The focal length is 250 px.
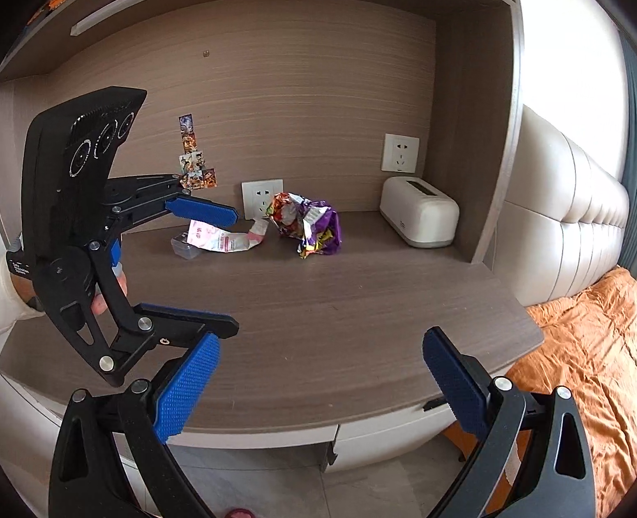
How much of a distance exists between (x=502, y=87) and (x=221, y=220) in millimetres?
443

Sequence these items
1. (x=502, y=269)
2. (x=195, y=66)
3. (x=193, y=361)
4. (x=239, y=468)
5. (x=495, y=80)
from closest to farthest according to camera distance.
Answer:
(x=193, y=361)
(x=495, y=80)
(x=195, y=66)
(x=502, y=269)
(x=239, y=468)

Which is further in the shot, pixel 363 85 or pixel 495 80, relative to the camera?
pixel 363 85

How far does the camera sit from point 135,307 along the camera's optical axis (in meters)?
0.099

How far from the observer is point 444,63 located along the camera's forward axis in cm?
35.6

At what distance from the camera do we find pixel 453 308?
31.9 centimetres

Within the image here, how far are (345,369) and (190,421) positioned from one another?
0.557 ft

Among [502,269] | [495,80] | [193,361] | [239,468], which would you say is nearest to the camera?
[193,361]

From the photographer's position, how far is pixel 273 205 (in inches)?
15.74

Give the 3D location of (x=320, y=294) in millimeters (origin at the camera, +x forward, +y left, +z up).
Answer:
(342, -3, -48)

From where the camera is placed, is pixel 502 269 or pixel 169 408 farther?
pixel 502 269

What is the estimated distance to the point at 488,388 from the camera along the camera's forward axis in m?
0.064

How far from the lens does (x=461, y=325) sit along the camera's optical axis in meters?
0.291

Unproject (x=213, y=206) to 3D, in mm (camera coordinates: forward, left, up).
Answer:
(184, 83, 42)

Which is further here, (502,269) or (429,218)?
(502,269)

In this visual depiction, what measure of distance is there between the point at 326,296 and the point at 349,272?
0.216 ft

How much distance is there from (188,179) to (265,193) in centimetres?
17.0

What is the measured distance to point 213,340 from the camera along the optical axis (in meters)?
0.104

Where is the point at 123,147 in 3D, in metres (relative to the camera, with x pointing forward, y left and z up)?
(0.377, 0.416, 0.239)

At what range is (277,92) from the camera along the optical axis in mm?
395

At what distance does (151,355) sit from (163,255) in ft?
0.755

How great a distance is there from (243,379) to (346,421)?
111 mm

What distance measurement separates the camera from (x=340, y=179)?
520mm
